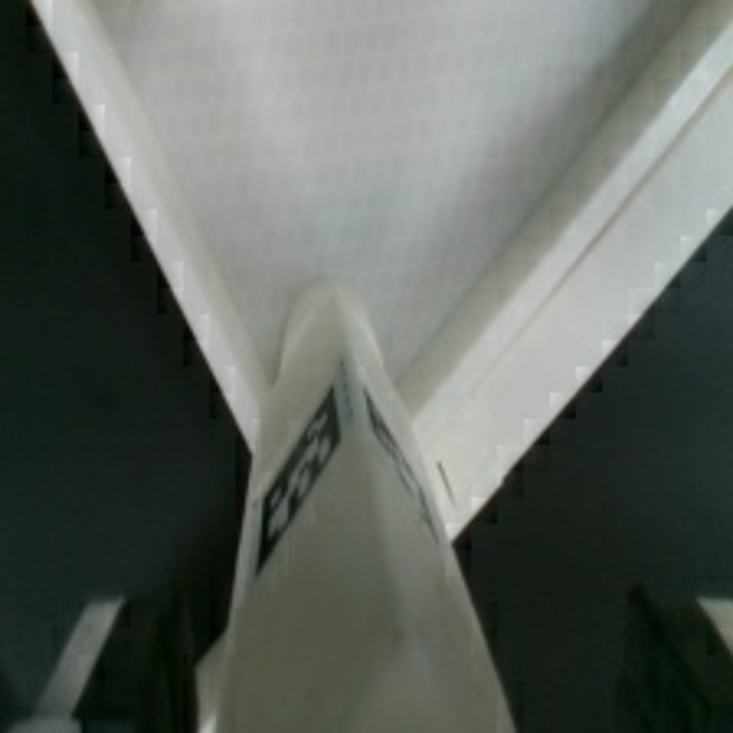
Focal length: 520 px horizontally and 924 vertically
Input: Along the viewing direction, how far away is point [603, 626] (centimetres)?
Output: Around 21.7 cm.
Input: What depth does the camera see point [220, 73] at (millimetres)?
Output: Its depth is about 165 mm.
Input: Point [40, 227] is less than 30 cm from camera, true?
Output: Yes
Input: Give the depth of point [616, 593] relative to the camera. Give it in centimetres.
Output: Roughly 21.5 cm from the viewpoint.
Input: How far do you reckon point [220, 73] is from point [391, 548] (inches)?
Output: 5.0 in
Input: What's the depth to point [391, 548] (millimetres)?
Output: Close to 67 mm.
